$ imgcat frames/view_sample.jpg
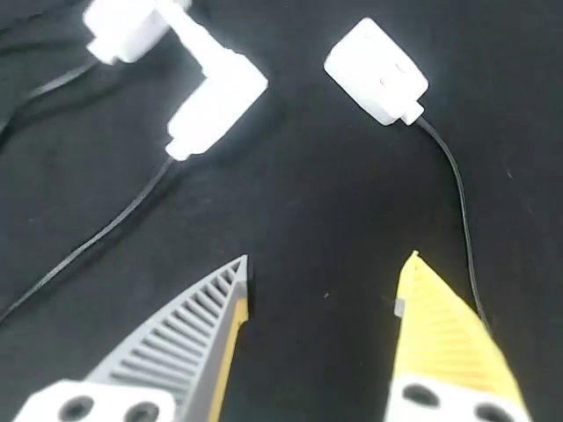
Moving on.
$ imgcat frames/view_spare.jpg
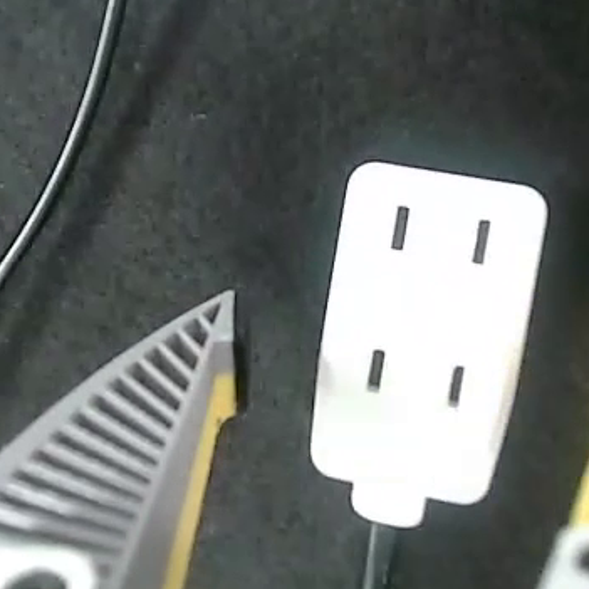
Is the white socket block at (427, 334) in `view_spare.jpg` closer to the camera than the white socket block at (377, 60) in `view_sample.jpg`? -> yes
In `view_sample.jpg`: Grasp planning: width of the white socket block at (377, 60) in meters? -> 0.034 m
